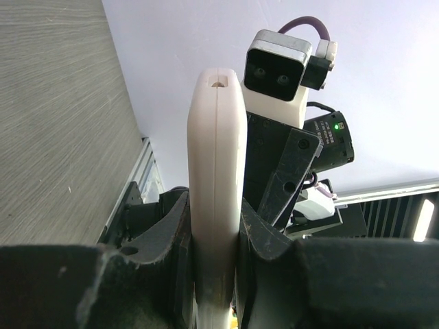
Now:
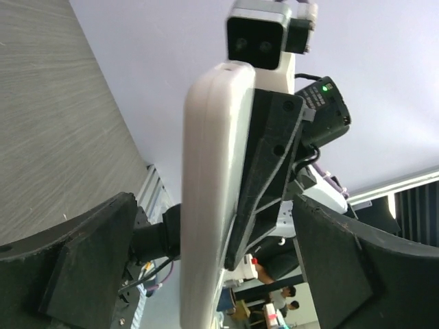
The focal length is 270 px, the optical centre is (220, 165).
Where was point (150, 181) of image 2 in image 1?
[144, 155]
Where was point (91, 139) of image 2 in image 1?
[97, 107]
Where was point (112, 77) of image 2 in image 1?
[121, 40]
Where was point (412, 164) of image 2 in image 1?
[392, 177]
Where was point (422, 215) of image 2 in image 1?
[381, 218]
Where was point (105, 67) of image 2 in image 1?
[114, 28]
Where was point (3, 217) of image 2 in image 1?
[15, 188]
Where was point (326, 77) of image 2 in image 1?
moved
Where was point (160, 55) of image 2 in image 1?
[175, 27]
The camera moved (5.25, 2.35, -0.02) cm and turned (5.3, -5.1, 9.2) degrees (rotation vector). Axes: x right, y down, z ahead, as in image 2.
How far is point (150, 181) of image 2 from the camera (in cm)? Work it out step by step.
In image 1: (144, 155)
Lens distortion: small
Without the rotation = (144, 155) rotated by (-5.3, 5.1, -9.2) degrees = (170, 190)
Parallax in x = 170 - 150 = 20 px
Pixels from centre = 170 - 220 = -50 px
Depth = (focal length * move right - pixels from centre * move ahead) / parallax = (270 * 5.25 - (-50) * (-0.02)) / 20 = (1417.5 - 1) / 20 = 1416.5 / 20 = 70.8 cm
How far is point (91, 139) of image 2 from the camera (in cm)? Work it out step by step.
In image 1: (97, 107)
Lens distortion: small
Without the rotation = (97, 107) rotated by (-5.3, 5.1, -9.2) degrees = (121, 152)
Parallax in x = 121 - 91 = 30 px
Pixels from centre = 121 - 220 = -99 px
Depth = (focal length * move right - pixels from centre * move ahead) / parallax = (270 * 5.25 - (-99) * (-0.02)) / 30 = (1417.5 - 1.98) / 30 = 1415.52 / 30 = 47.2 cm
